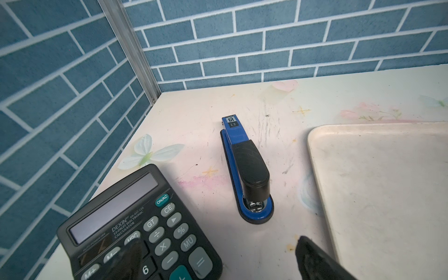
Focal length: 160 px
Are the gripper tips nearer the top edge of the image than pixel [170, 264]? yes
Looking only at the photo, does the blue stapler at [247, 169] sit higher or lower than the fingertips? higher
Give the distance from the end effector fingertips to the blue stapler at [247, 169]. 7.6 cm
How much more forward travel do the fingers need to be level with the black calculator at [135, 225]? 6.3 cm
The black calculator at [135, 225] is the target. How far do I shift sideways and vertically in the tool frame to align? 9.0 cm to the left; 5.8 cm down
